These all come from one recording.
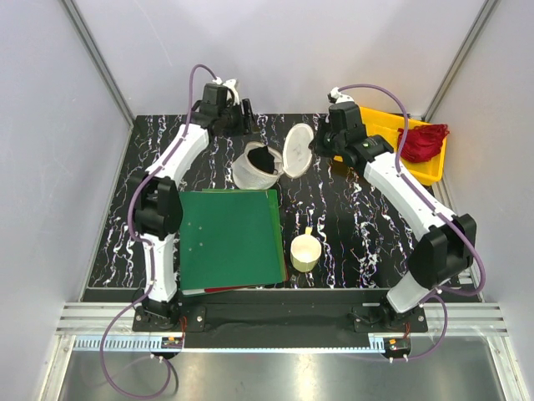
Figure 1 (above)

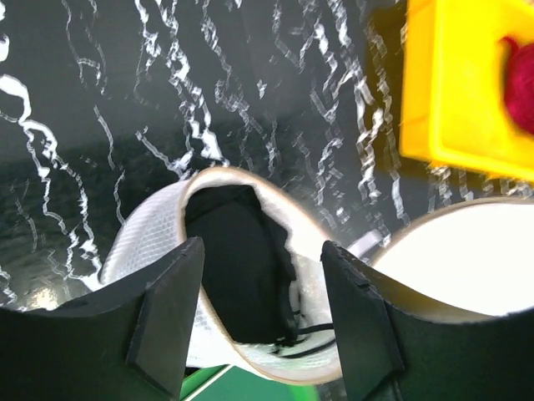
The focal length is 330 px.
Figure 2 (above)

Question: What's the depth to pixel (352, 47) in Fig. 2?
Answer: around 15.6 inches

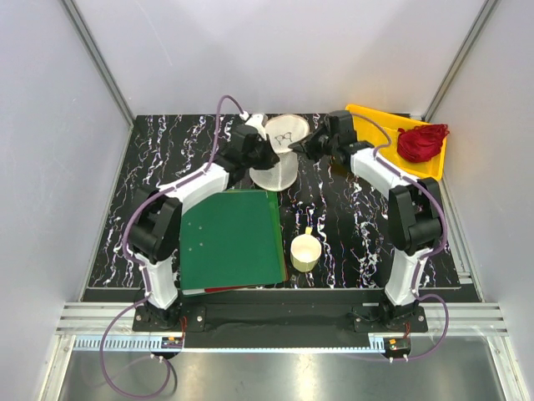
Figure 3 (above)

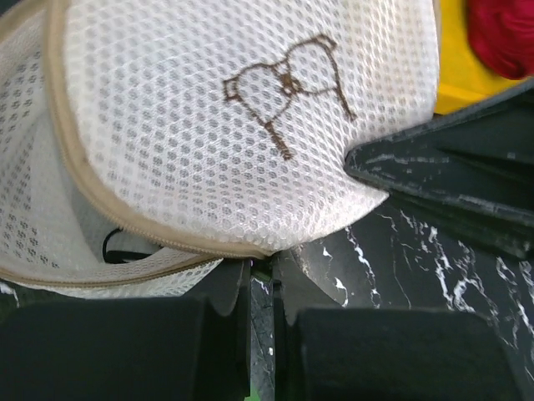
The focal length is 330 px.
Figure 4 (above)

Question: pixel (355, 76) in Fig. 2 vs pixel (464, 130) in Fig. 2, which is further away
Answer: pixel (464, 130) in Fig. 2

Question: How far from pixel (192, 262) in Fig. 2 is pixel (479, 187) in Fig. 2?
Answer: around 20.1 inches

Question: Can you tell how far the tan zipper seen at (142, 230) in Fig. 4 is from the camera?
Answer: around 4.3 inches

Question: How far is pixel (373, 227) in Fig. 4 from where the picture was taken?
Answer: around 13.6 inches

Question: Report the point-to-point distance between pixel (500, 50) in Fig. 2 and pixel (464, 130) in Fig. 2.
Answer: around 6.5 inches

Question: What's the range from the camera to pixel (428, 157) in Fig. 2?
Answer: around 14.9 inches

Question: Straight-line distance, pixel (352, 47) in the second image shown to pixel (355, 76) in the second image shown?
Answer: around 1.4 inches

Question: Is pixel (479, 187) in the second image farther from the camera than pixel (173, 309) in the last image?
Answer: yes

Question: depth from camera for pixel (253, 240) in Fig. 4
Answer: around 4.6 inches

